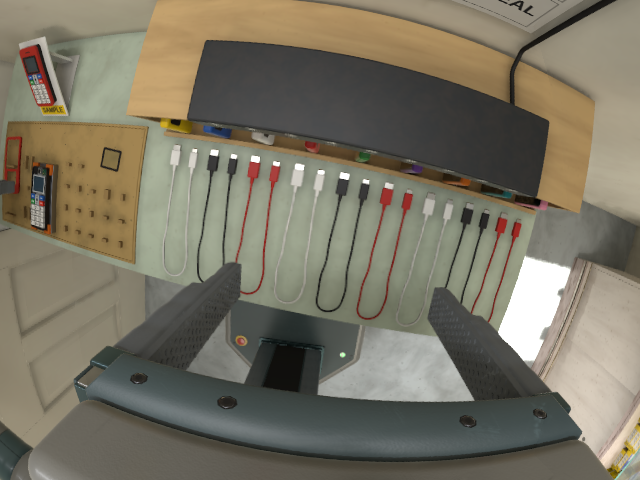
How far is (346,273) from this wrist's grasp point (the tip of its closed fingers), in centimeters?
27.4

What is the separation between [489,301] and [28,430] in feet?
4.531

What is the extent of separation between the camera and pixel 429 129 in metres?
0.277

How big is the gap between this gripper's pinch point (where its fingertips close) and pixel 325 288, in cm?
28.5

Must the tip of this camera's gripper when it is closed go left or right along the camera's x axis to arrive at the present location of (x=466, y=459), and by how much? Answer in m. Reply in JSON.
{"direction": "right", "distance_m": 0.020}

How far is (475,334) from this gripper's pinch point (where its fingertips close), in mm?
95

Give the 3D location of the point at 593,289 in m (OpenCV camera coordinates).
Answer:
(1.427, 0.258, 1.199)

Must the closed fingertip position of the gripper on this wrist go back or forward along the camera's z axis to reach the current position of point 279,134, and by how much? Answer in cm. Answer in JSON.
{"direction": "forward", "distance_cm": 9.9}

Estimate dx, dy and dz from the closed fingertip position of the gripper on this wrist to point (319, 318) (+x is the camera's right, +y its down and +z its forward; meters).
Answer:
(-0.013, 0.256, 0.942)

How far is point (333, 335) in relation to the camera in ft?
3.805

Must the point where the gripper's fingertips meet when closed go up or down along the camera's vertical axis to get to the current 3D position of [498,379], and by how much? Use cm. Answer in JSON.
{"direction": "down", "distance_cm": 2.1}

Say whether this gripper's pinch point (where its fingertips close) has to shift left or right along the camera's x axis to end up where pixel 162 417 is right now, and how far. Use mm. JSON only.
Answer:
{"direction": "left", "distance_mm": 45}

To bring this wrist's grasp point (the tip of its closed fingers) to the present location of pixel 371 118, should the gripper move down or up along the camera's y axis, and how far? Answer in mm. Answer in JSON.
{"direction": "up", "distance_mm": 148}

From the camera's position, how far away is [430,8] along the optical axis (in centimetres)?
25.9

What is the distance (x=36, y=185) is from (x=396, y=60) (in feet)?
2.191

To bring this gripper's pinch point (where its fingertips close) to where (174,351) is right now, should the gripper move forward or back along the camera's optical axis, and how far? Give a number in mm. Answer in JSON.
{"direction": "back", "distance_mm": 97}

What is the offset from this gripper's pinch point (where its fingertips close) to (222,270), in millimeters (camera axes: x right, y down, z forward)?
(-70, -17, -21)

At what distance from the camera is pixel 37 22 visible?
11.59 inches

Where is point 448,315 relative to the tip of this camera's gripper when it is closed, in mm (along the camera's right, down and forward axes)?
(63, 9, -35)

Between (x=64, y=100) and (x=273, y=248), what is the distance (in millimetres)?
519
